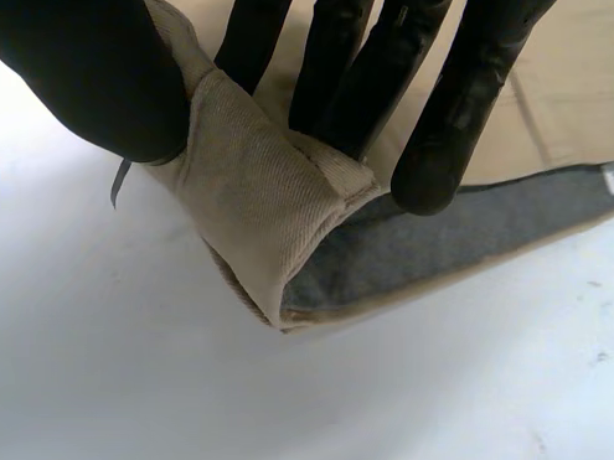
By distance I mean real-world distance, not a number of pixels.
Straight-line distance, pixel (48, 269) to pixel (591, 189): 24.8 cm.
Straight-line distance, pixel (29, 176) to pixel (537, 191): 22.6 cm.
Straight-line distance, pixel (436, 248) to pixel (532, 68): 11.4 cm.
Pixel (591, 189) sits 24.5 cm from the camera.
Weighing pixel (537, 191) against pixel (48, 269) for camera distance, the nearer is pixel (48, 269).
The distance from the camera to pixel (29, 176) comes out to 18.7 cm.
